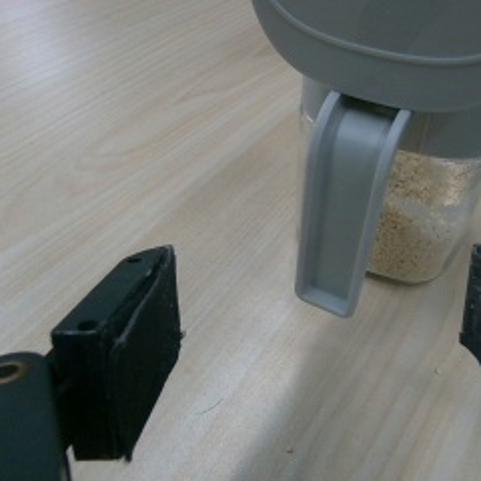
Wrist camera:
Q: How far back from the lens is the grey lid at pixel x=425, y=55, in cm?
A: 9.8 centimetres
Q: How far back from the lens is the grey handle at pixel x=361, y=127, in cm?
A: 11.5 centimetres
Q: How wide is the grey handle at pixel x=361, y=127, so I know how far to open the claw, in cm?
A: 2.1 centimetres
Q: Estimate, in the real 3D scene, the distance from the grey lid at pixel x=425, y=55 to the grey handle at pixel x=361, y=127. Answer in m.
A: 0.024 metres
